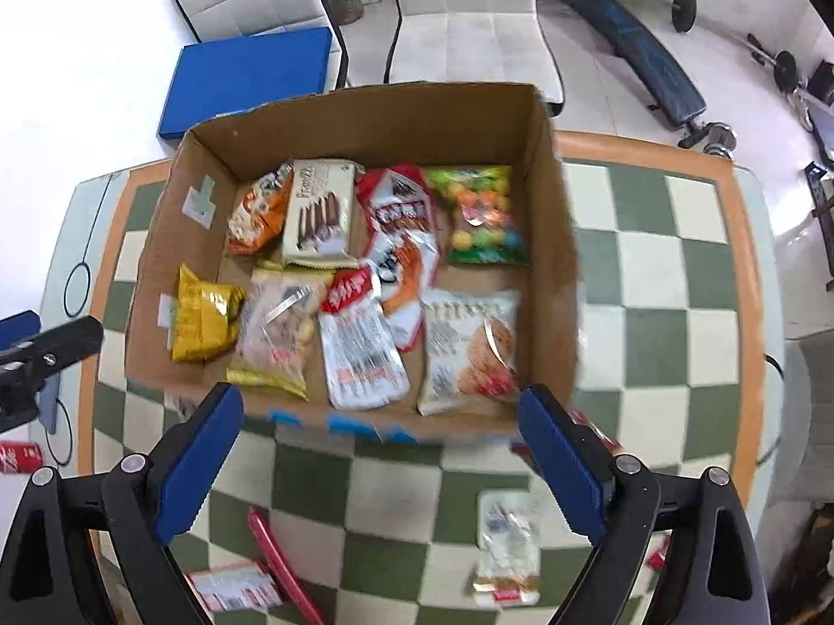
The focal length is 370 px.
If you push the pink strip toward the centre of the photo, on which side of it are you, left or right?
Left.
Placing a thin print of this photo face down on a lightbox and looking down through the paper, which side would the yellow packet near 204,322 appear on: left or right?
Right.
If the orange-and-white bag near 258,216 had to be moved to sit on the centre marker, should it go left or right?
Right.
